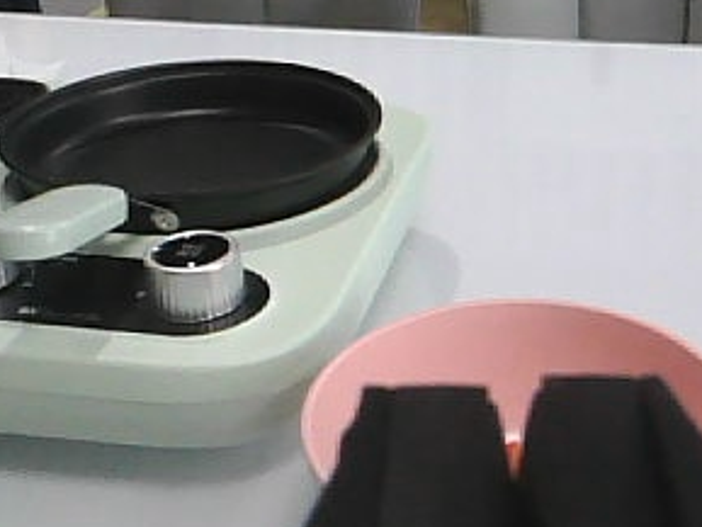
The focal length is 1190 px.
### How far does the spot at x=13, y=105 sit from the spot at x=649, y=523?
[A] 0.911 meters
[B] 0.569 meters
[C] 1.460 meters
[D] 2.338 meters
[B] 0.569 meters

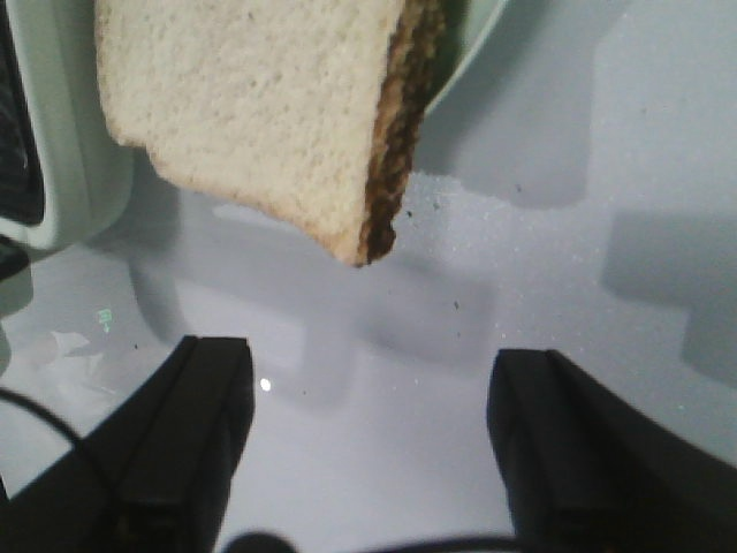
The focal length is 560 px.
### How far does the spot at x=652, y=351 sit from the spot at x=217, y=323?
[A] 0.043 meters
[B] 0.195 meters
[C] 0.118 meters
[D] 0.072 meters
[B] 0.195 meters

